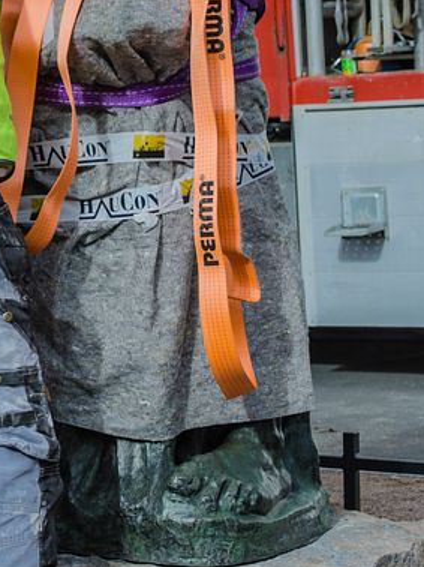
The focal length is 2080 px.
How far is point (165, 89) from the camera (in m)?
3.508
